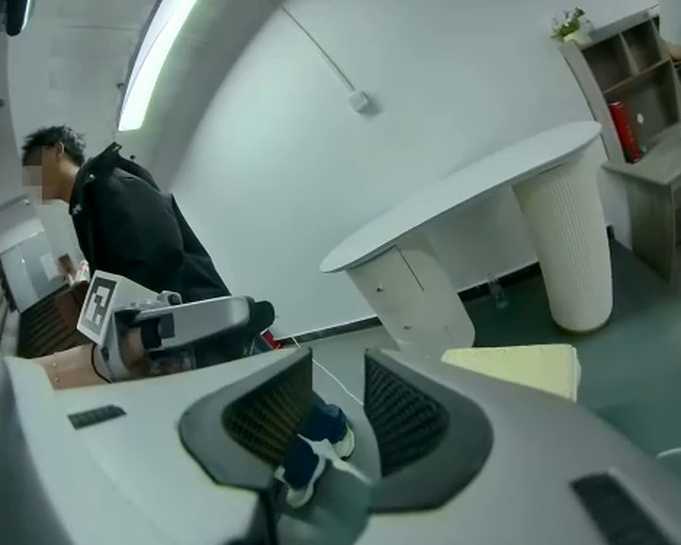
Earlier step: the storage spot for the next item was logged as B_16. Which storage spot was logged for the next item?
The logged storage spot was B_16.
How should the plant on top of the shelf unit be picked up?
By its base, kept upright.
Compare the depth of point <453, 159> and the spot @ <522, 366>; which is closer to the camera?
The spot @ <522, 366>
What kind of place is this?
An indoor room with white walls and a green floor.
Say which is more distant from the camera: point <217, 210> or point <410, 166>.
Point <217, 210>
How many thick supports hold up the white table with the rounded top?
The table has two thick supports.
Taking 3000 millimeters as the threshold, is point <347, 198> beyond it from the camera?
No
